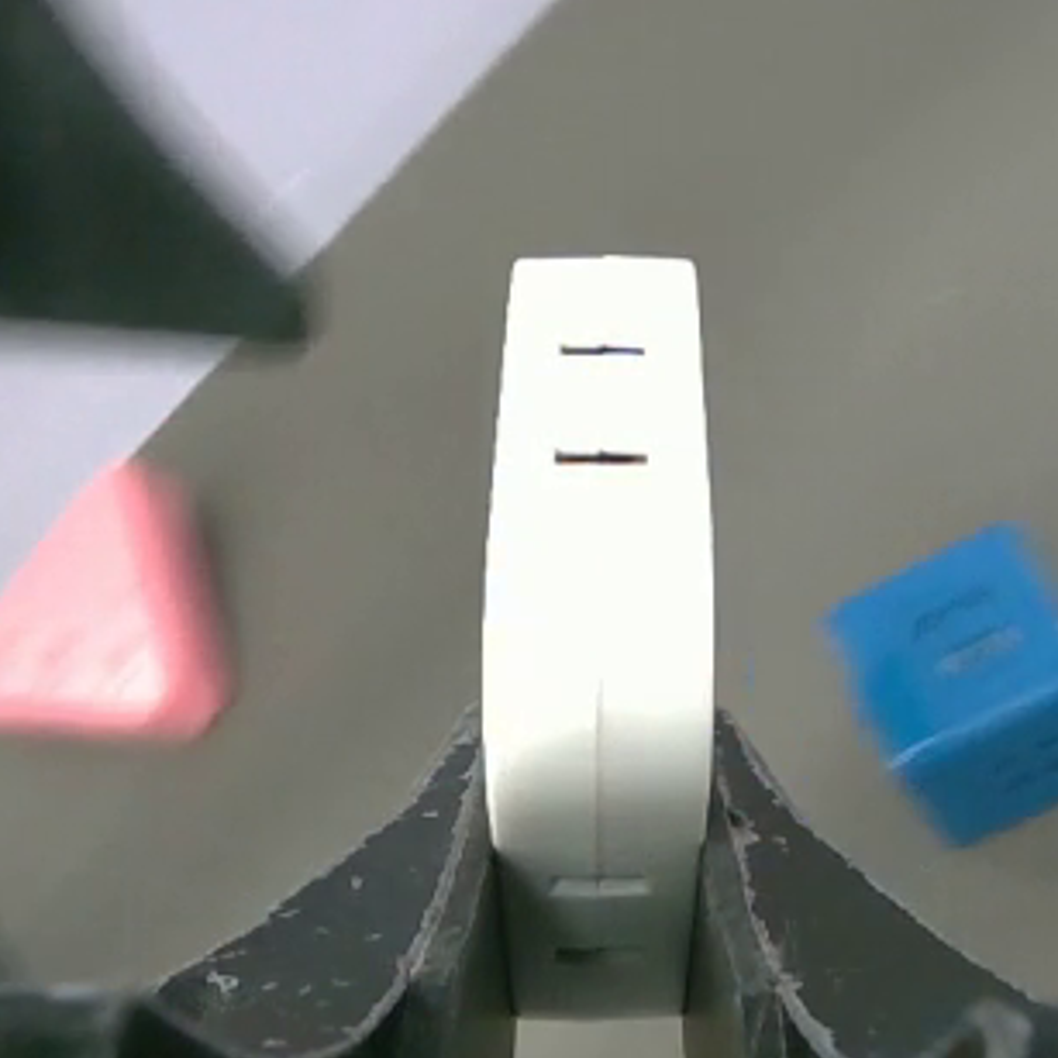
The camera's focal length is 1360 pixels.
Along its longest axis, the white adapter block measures 6.5 cm.
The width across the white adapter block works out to 1.7 cm.
